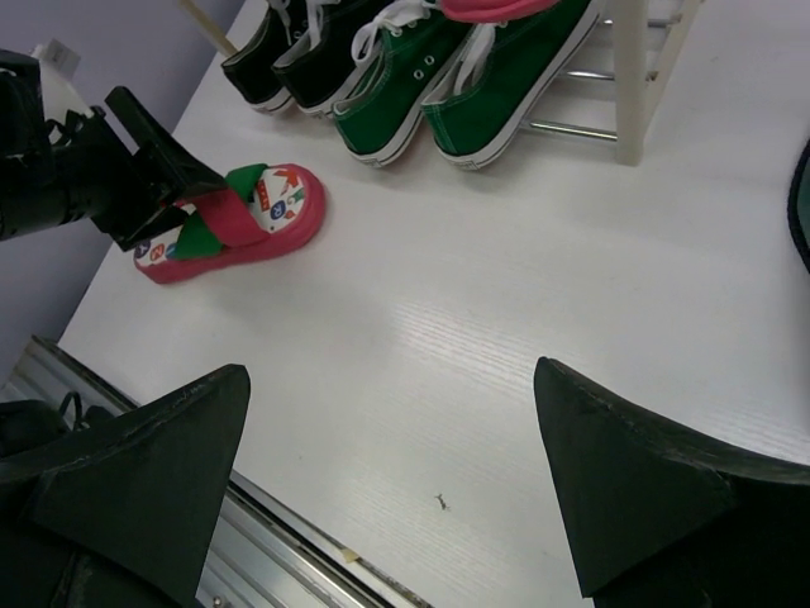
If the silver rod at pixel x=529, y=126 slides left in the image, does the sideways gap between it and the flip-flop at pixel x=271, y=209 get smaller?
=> yes
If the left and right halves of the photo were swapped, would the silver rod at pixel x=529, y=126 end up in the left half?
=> yes
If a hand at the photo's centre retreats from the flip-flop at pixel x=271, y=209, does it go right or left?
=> right
